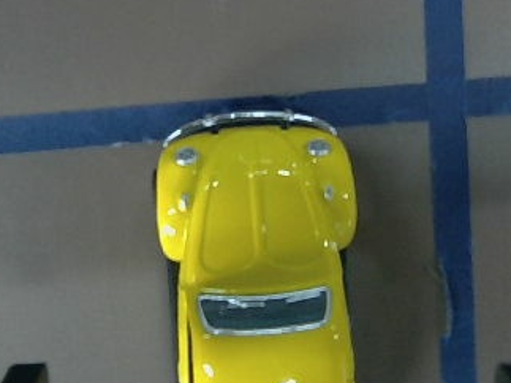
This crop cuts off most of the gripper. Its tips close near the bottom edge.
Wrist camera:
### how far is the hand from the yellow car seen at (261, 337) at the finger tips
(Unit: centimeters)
0.9 centimeters

